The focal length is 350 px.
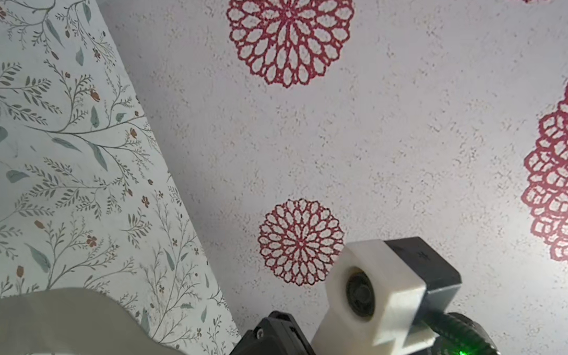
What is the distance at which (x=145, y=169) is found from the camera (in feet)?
1.809

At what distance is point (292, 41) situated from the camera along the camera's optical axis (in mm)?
618

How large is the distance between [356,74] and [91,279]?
0.485m

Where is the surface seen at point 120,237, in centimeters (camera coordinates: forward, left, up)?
(44.7, 21.1, -7.5)

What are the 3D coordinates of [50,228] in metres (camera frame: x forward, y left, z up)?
(0.358, 0.241, -0.052)

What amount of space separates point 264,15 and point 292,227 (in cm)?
34.9

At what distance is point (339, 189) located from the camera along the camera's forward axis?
0.653 m

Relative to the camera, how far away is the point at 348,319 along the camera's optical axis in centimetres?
15.0

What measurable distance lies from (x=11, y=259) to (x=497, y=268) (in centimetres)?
71.8

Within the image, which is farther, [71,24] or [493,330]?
[493,330]

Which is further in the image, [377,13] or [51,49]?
[377,13]

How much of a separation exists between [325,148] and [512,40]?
320 mm

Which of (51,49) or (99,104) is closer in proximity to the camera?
(51,49)

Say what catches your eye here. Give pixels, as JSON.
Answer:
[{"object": "keyring", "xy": [41, 326]}]

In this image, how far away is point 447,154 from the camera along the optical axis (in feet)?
2.005

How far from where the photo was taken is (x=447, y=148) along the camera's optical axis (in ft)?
1.999

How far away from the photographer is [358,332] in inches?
5.68

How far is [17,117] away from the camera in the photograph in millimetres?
372
